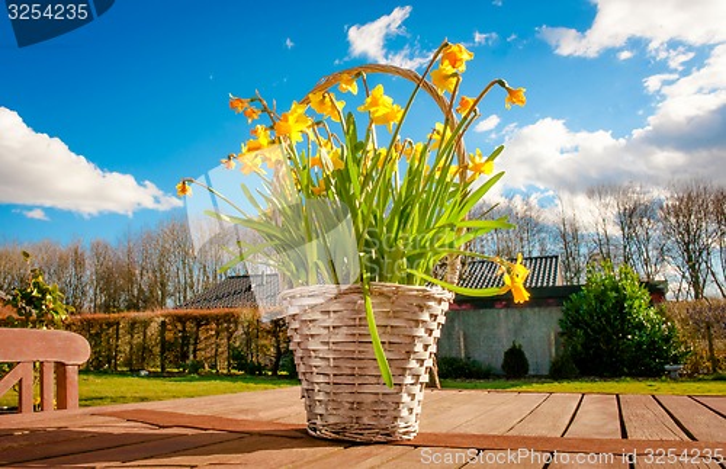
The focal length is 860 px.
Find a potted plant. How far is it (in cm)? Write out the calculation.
Pixel: (363, 235)
Endpoints: (355, 439), (372, 67)
Size in pixels = √((372 - 355)² + (439 - 67)²) = 372 px
Actual size ≈ 44.7 cm
Depth = focal length × actual size / size in pixels = 860 × 44.7 / 372 = 103.3 cm
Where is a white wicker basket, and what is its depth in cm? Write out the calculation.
Pixel: (355, 360)
Endpoints: (353, 440), (373, 283)
Size in pixels = √((373 - 353)² + (440 - 283)²) = 158 px
Actual size ≈ 18.7 cm
Depth = focal length × actual size / size in pixels = 860 × 18.7 / 158 = 101.8 cm
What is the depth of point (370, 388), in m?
1.017
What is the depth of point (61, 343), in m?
1.236
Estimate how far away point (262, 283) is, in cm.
109.3
